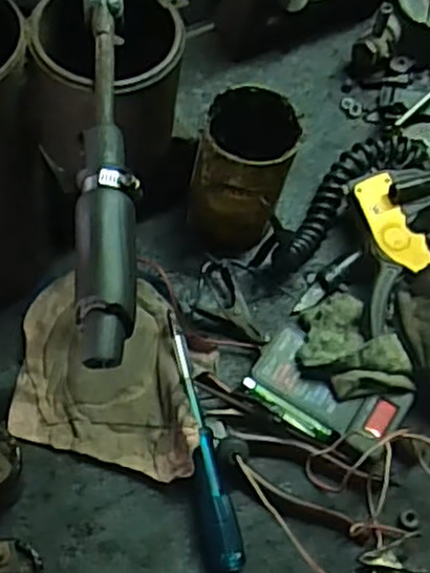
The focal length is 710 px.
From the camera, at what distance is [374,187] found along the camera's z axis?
0.64 metres

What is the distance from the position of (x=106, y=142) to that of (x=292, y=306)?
29.1 centimetres

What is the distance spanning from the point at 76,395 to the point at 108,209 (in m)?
0.24

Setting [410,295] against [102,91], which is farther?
[410,295]

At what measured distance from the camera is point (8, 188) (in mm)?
475

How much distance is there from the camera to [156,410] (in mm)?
549

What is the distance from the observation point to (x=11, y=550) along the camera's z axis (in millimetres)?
437

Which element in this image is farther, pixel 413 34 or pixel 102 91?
pixel 413 34

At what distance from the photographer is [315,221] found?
2.138ft

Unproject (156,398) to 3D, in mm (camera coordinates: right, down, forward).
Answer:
(-45, 88, 553)

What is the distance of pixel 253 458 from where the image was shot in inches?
21.93

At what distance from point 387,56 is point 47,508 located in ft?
1.73

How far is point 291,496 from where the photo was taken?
538mm

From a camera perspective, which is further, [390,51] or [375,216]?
[390,51]

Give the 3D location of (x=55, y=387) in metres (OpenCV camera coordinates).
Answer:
(-0.127, 0.080, 0.553)

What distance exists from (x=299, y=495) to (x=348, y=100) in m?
0.39

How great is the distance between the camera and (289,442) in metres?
0.56

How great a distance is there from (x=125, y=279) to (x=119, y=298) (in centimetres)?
1.2

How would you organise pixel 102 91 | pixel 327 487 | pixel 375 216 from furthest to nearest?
pixel 375 216
pixel 327 487
pixel 102 91

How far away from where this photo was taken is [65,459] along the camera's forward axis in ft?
1.75

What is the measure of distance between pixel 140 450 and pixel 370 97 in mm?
421

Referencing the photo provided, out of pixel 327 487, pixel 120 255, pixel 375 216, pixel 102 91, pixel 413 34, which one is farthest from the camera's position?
pixel 413 34

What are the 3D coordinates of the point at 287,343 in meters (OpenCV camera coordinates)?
(0.058, 0.048, 0.589)
